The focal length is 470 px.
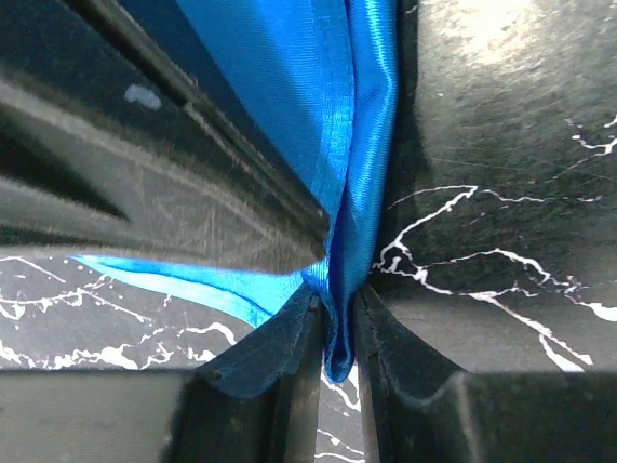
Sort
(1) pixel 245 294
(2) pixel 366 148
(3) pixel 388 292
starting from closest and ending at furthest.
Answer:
(2) pixel 366 148 < (3) pixel 388 292 < (1) pixel 245 294

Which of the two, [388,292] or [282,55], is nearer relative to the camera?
[282,55]

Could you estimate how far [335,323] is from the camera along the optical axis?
0.130 m

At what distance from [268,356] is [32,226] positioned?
0.161 feet

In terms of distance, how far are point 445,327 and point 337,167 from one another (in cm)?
6.0

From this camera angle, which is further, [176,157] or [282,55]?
[282,55]

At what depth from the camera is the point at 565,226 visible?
0.111 metres

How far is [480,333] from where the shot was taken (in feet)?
0.445

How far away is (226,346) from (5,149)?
142 millimetres

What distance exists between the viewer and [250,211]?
8.0cm

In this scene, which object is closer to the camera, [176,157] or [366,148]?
[176,157]

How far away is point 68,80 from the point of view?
0.058m

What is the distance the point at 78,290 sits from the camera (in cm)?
24.3

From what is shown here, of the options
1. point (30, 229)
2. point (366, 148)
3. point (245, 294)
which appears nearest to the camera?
point (30, 229)

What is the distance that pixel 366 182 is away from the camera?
0.409 ft

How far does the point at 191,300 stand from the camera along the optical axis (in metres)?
0.193

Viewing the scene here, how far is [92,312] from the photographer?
0.801 feet

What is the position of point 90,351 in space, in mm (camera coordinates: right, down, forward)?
(-119, 65, 264)

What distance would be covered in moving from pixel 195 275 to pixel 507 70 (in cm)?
13.4

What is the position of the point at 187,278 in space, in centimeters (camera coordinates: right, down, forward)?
(-4.7, 1.9, 19.0)

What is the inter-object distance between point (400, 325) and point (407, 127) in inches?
2.06

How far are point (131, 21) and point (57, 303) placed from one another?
22.8cm

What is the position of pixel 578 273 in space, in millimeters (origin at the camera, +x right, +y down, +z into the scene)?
(69, 11, 114)
